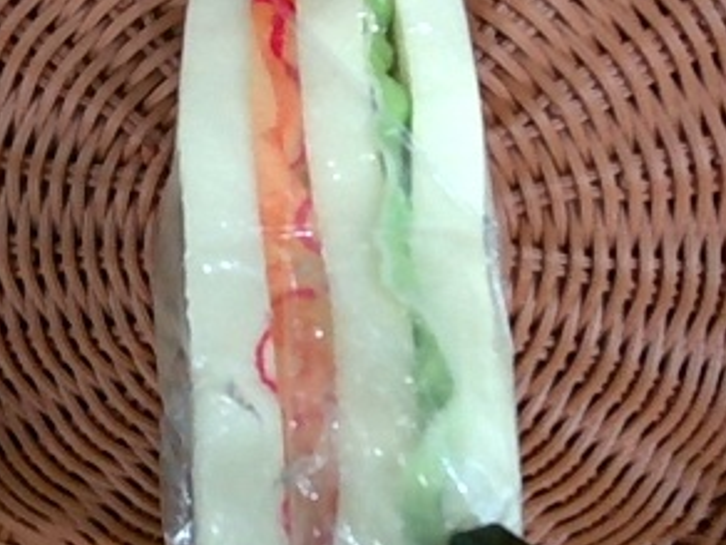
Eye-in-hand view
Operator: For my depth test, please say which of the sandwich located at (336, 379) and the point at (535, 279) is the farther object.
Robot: The point at (535, 279), I'd say.
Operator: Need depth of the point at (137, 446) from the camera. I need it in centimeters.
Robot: Roughly 22.2 centimeters from the viewpoint.
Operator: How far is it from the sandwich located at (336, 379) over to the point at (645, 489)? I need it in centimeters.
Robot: 10.6 centimeters
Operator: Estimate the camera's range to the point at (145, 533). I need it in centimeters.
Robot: Approximately 23.1 centimeters.
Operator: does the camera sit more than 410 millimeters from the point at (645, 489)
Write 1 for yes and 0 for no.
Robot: 0
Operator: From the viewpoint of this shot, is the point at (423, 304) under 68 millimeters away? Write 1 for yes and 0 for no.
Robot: 0
